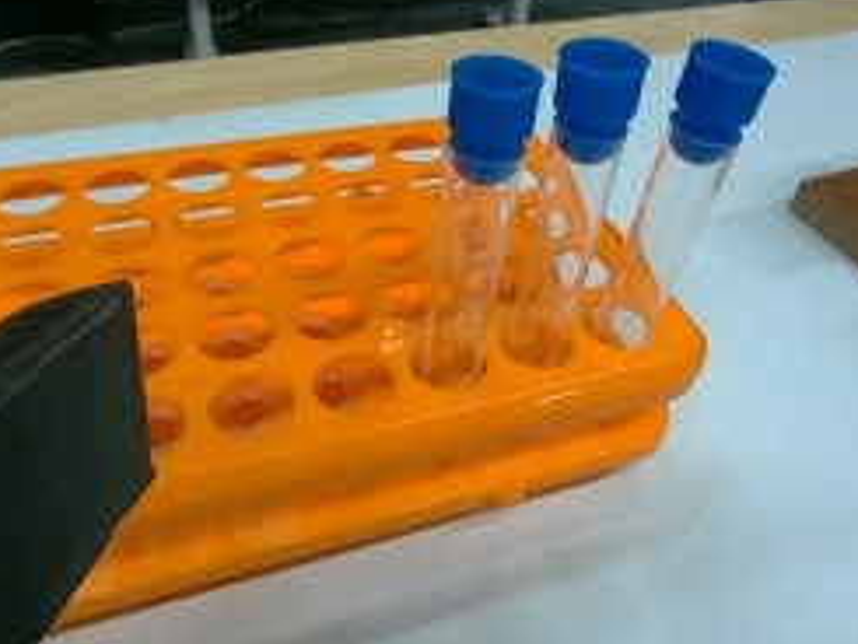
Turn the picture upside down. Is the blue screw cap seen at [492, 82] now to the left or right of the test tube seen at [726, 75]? Right
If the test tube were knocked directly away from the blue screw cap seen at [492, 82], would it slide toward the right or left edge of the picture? Right
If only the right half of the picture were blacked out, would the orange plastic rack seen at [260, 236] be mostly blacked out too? No
